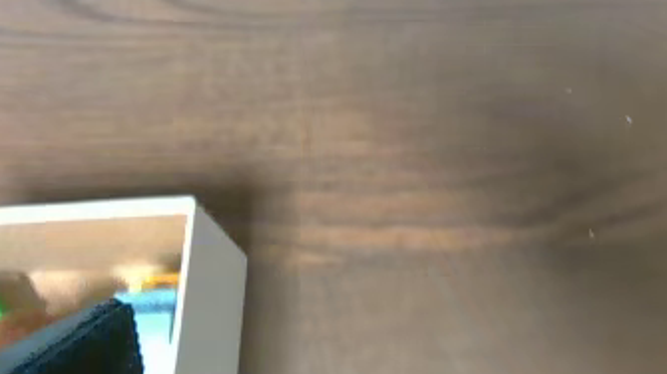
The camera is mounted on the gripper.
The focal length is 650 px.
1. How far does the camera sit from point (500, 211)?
430 mm.
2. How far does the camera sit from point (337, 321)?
421 mm.
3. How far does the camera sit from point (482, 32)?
492 mm.
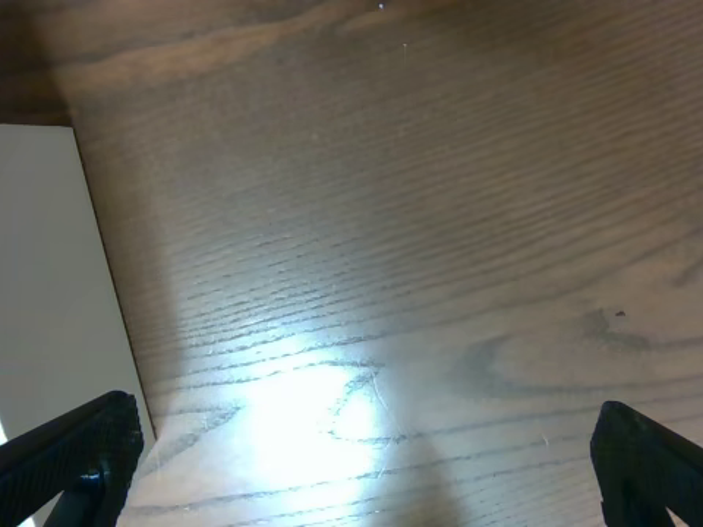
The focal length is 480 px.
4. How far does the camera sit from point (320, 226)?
257 mm.
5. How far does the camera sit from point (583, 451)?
292 mm.
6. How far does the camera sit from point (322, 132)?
246 mm.
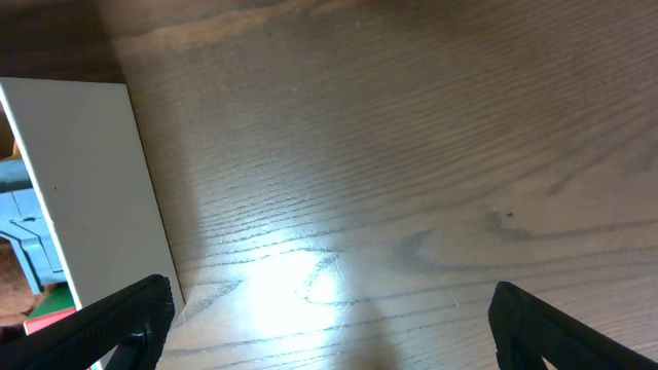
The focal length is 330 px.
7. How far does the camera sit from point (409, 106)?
249 mm.
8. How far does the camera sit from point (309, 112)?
248 mm.
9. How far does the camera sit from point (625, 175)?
266 mm.
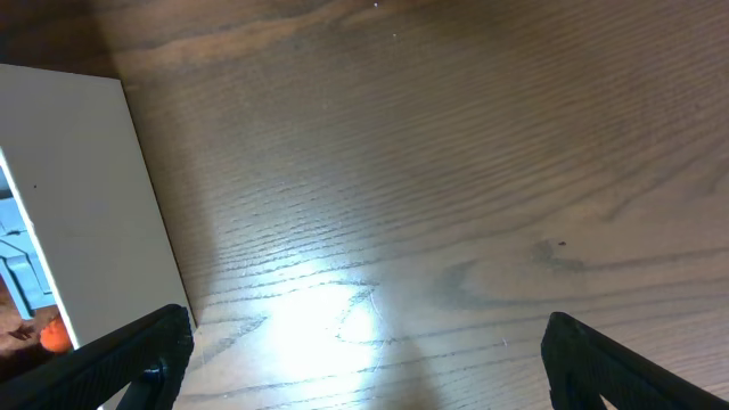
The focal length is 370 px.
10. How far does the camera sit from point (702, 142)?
258 mm.
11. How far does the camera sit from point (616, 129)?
255 mm.
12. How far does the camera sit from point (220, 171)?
254 mm.
